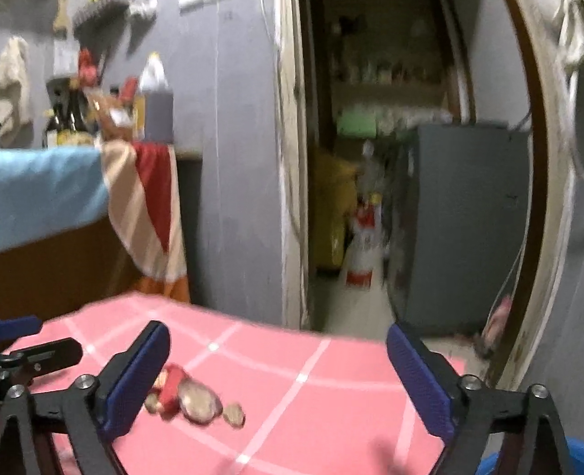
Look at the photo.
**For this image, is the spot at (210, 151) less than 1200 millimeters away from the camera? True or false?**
True

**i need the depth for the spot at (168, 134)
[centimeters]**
Its depth is about 53.5 centimeters.

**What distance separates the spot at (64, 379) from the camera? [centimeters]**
Looks like 18.2 centimeters.

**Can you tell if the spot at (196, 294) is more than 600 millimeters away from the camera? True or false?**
True

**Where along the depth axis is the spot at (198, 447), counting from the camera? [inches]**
Estimated at 6.2 inches.

